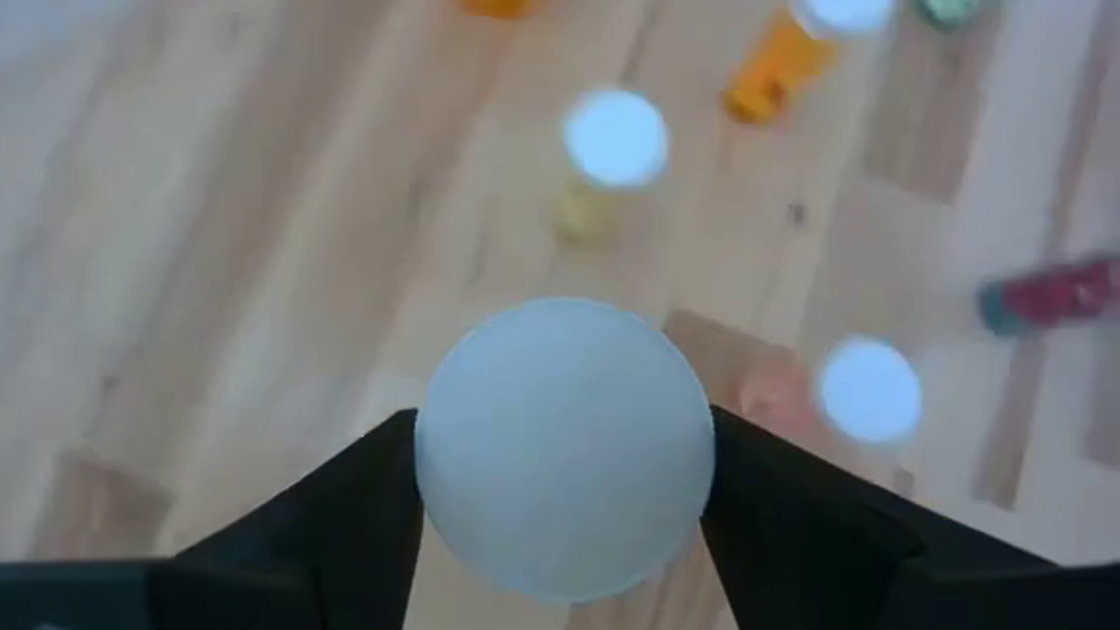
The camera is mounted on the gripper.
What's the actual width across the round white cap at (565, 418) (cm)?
4.4 cm
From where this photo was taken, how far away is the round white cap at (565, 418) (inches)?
3.7 in
